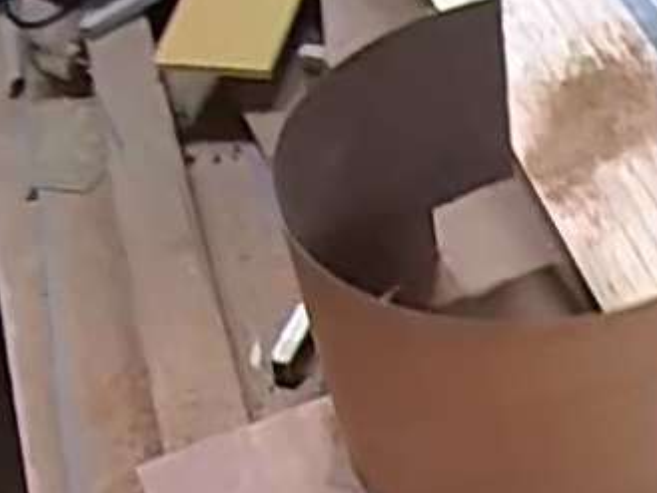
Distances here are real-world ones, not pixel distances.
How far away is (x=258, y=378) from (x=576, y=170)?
0.312 m

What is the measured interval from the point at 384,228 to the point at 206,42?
0.421 meters

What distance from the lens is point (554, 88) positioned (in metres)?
1.057

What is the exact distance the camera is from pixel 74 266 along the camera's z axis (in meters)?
1.201

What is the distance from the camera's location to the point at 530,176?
981 millimetres

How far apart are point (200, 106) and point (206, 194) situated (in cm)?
10.0

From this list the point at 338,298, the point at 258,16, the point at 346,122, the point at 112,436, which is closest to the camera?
the point at 338,298

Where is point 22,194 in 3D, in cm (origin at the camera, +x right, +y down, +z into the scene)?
(-29.5, -5.1, 127.7)

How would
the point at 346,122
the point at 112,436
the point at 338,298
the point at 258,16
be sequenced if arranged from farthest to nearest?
the point at 258,16
the point at 112,436
the point at 346,122
the point at 338,298

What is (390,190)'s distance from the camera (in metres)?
0.927

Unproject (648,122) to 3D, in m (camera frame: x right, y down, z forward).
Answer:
(0.261, -0.101, 1.017)

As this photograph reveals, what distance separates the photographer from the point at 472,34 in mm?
865

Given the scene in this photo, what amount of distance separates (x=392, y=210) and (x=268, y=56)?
0.382 meters

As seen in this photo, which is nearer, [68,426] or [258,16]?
[68,426]

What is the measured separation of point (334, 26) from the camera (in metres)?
1.280

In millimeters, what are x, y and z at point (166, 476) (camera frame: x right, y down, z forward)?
(-110, 158, 893)

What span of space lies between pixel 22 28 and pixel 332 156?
0.623 m

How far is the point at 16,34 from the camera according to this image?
54.16 inches

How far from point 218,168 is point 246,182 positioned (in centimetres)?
3.3

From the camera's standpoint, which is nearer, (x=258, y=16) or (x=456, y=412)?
(x=456, y=412)

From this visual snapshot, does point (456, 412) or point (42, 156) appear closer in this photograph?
point (456, 412)

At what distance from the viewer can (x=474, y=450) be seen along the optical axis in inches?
29.83

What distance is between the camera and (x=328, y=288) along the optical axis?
27.90 inches
